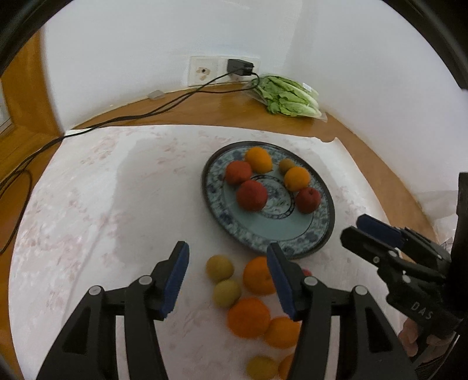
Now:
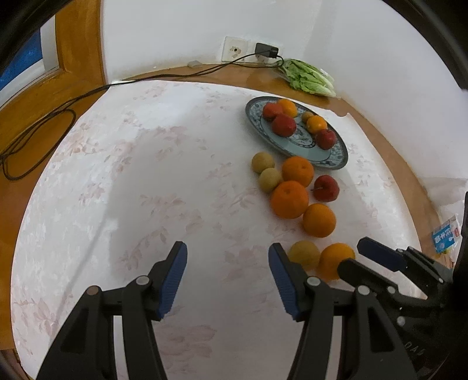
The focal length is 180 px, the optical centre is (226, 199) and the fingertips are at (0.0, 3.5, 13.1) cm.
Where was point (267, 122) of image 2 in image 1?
[231, 189]
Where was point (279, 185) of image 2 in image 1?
[237, 301]
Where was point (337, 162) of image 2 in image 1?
[320, 233]
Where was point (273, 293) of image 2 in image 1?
out of view
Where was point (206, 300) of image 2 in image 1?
out of view
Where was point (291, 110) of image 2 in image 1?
[263, 162]
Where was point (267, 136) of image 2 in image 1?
[229, 218]
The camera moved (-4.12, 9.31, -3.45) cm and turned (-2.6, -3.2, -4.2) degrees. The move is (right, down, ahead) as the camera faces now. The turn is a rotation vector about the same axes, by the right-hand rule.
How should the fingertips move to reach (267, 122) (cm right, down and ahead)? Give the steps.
Same point in image 1: (231, 189)
Lens distortion: too large to triangulate
Depth ≈ 24.6 cm
Right of the camera ≈ 6.1 cm
Down from the camera ≈ -11.5 cm
From the fingertips = (right, down, depth) - fingertips = (6.1, -11.5, 24.6) - (0.0, 3.5, 13.1) = (6.1, -15.0, 11.5) cm
Between the fingers? no
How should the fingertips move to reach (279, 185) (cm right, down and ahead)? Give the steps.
Same point in image 1: (237, 301)
Lens distortion: too large to triangulate
Depth ≈ 16.8 cm
Right of the camera ≈ 5.1 cm
Down from the camera ≈ -1.4 cm
From the fingertips = (right, down, depth) - fingertips = (5.1, -1.4, 16.8) - (0.0, 3.5, 13.1) = (5.1, -4.9, 3.7) cm
Between the fingers? no
